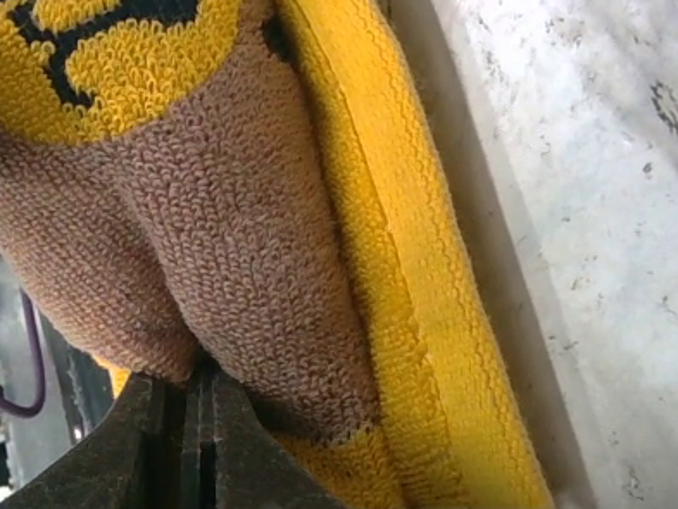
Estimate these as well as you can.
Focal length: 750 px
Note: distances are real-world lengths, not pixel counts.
Straight-line distance, the spot at (159, 463) to the spot at (288, 477): 0.9 inches.
The estimated depth of the spot at (288, 477) from the camera is 3.3 inches.
The distance between the lens and the spot at (447, 280) is 4.3 inches.
The range from the camera to the spot at (321, 492) is 3.1 inches.
